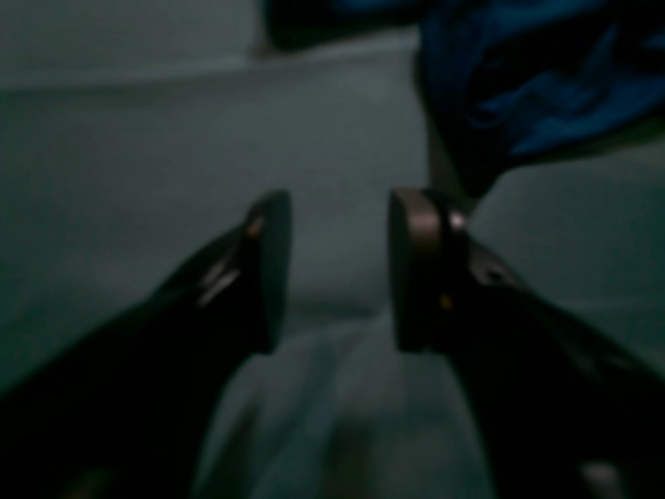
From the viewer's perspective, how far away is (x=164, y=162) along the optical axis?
168 millimetres

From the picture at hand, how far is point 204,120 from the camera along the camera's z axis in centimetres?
17.5

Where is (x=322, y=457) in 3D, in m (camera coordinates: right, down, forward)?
(-0.004, 0.079, 0.143)

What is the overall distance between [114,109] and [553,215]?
21.3 cm

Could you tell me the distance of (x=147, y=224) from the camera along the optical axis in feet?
0.522

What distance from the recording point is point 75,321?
0.147 meters

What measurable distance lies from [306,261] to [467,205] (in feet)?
0.269

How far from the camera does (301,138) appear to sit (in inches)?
7.02

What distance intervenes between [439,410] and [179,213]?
13.5 centimetres

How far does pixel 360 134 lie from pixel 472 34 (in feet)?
0.236

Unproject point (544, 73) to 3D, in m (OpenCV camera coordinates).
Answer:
(0.112, -0.092, 0.192)

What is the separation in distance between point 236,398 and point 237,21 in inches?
6.95

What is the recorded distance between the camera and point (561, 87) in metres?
0.193

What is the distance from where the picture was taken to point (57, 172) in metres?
0.162

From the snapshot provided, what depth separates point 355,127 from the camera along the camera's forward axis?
18.3cm

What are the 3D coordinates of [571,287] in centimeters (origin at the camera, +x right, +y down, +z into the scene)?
(11.6, 1.8, 17.5)

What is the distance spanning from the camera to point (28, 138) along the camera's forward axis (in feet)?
0.540

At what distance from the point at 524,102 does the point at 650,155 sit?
85mm
